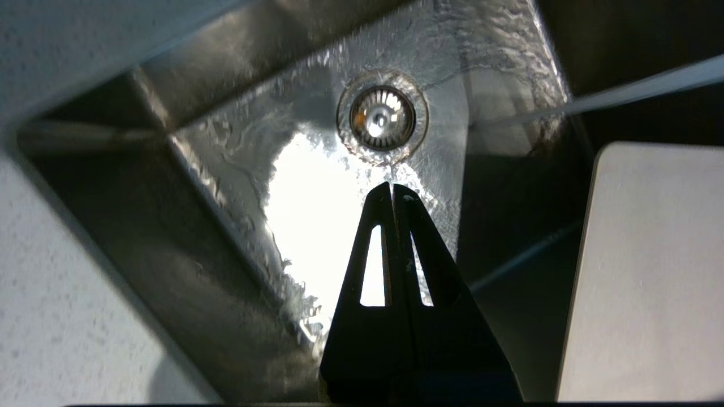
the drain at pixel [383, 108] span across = 11.1 centimetres
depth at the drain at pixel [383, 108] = 44.0 centimetres
